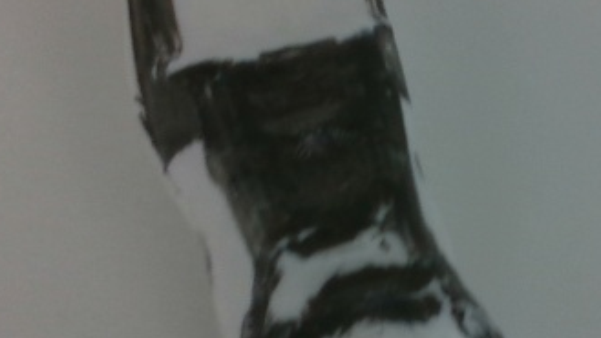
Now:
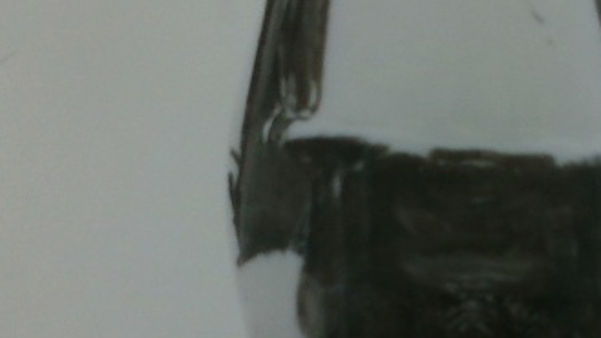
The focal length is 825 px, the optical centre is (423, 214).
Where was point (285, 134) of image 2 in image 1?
moved
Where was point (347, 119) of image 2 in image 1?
moved
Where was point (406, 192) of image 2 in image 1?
moved
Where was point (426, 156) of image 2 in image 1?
moved
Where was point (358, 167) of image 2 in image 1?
moved
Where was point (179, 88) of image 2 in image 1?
out of view
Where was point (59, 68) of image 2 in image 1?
out of view
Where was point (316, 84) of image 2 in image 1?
moved
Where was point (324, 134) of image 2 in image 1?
moved
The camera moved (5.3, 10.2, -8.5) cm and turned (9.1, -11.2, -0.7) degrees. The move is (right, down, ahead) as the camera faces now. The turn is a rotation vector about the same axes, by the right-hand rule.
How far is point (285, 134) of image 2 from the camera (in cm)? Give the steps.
In image 1: it moved, so can't triangulate
Depth ≈ 9.3 cm
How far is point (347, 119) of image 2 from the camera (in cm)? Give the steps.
In image 1: it moved, so can't triangulate
Depth ≈ 9.0 cm
